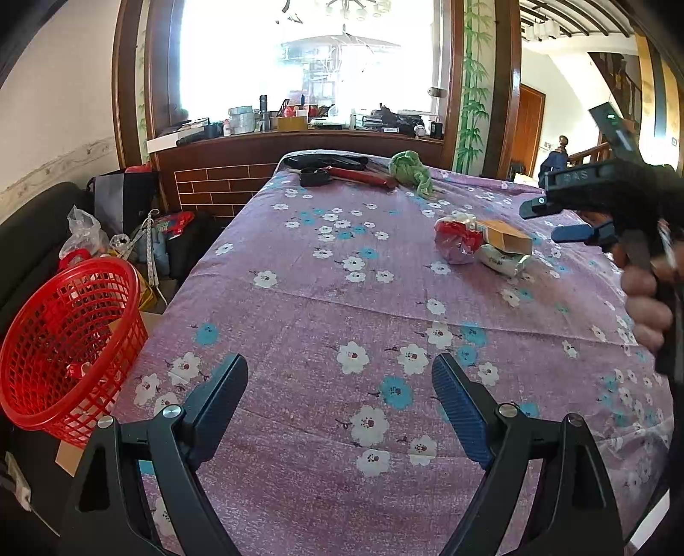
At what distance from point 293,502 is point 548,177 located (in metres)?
0.28

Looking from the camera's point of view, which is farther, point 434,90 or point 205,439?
point 434,90

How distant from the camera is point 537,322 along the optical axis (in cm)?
20.8

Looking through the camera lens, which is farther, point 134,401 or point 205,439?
point 134,401

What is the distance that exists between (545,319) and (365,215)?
282 mm

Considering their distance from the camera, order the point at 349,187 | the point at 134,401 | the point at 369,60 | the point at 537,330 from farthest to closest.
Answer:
the point at 369,60 > the point at 349,187 > the point at 537,330 > the point at 134,401

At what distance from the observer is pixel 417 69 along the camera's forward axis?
2.489 feet

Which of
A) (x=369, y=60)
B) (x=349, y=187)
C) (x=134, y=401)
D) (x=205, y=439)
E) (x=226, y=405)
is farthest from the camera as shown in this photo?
(x=369, y=60)

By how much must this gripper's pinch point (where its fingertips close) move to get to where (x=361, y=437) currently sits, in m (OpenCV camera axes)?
(0.012, 0.053, 0.002)

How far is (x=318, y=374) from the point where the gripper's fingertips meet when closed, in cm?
4.6

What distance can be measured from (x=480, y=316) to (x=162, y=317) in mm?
289

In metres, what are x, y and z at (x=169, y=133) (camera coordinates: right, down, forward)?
(-0.705, -0.624, 0.777)

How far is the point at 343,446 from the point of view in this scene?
0.13 meters

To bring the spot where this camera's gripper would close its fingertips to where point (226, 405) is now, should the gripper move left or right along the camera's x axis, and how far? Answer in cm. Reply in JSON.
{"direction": "left", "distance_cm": 4.2}

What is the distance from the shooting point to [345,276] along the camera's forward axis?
256mm

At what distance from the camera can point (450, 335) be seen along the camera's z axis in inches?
7.79

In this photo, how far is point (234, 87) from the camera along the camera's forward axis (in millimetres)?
827

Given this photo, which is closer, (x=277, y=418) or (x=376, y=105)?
(x=277, y=418)

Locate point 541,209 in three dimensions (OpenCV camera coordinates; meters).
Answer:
(0.186, -0.070, 0.183)

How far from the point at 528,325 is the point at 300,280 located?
0.23 meters

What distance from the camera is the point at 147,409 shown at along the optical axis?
12.3 cm

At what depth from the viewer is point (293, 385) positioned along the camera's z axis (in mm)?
159

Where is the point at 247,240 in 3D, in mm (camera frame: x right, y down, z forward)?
(-112, -53, 301)

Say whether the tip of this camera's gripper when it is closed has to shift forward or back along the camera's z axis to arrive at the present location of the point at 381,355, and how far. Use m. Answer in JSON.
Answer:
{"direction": "forward", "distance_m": 0.052}

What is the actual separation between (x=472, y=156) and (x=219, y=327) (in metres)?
1.17

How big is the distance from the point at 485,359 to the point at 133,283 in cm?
29.7

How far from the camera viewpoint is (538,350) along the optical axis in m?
0.18
